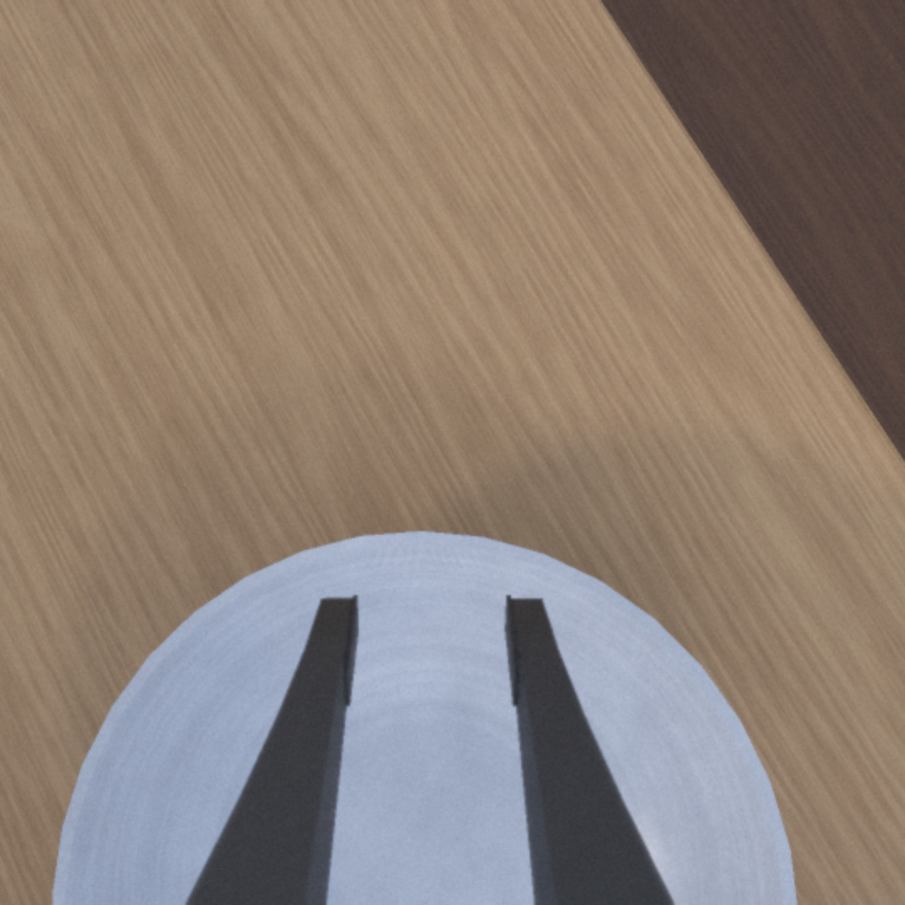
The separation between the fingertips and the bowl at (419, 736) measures 96 millimetres.
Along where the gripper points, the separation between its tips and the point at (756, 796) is 13 millimetres.
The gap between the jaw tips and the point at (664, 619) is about 108 millimetres.
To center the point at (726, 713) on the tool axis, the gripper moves 67 millimetres to the right and 47 millimetres down.
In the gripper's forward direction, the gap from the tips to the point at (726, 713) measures 23 millimetres.
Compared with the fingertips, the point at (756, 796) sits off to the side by 73 millimetres to the right.
